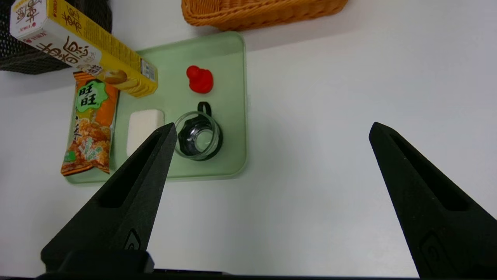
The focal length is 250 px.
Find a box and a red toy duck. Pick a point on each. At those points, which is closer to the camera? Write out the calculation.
Box: pixel (49, 24), depth ≈ 29.3 cm
Red toy duck: pixel (199, 75), depth ≈ 42.9 cm
Comparison: 29.3 < 42.9
Closer to the camera: box
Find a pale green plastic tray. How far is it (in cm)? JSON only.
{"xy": [214, 51], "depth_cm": 47.3}
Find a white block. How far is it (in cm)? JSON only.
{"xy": [147, 119], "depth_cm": 44.7}
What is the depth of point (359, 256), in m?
0.340
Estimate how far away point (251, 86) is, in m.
0.440
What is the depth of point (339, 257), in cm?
34.6
